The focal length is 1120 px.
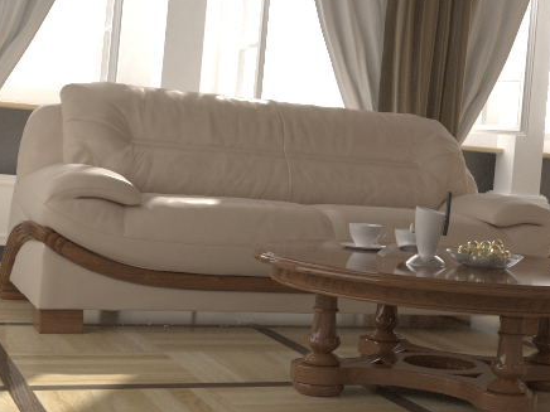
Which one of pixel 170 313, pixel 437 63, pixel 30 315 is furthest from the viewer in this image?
pixel 437 63

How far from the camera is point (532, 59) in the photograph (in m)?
6.22

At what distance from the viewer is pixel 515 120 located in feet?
21.2

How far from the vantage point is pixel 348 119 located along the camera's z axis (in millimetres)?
4943

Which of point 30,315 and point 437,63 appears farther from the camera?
point 437,63

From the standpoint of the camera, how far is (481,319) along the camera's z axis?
4.96 meters

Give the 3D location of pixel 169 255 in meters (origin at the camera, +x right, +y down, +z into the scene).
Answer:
(-0.36, 0.17, 3.97)

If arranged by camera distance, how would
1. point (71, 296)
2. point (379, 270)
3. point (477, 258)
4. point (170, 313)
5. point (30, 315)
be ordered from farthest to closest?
point (170, 313) → point (30, 315) → point (71, 296) → point (477, 258) → point (379, 270)

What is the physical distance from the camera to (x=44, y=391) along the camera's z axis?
304cm

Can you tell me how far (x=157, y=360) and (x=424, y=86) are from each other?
273 centimetres

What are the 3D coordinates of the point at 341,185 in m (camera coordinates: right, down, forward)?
(0.28, -0.09, 4.75)

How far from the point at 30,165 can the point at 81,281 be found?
74 cm

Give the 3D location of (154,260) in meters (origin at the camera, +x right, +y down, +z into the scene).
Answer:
(-0.41, 0.19, 3.96)

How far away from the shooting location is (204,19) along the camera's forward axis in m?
5.76

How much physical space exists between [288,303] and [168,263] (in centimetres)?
49

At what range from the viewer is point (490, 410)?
9.63ft

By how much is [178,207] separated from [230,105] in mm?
866

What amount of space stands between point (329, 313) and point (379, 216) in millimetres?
1186

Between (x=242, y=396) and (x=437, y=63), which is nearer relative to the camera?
(x=242, y=396)

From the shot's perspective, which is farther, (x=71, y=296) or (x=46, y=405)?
(x=71, y=296)

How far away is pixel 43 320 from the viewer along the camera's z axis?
389 cm

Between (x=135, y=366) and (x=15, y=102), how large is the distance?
99.1 inches

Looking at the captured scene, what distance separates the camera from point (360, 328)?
14.6 feet
